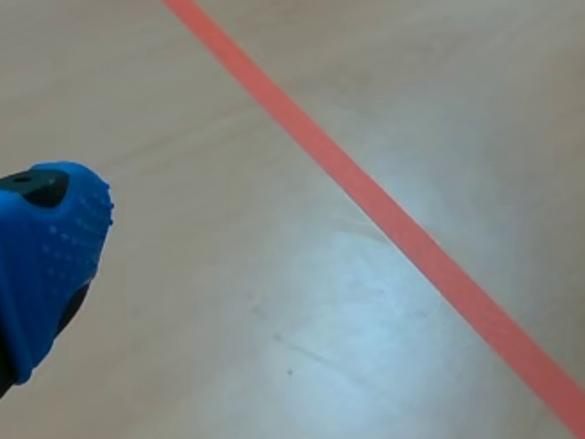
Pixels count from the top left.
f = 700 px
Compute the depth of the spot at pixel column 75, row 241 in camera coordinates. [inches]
Approximately 4.0 inches
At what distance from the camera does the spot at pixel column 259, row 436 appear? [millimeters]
Approximately 340 millimeters
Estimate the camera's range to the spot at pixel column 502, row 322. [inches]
Approximately 14.5 inches
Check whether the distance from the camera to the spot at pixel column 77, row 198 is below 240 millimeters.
Yes
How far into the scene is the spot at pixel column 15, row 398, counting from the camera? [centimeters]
Approximately 36.1 centimeters
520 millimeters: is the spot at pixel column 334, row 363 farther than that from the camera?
No
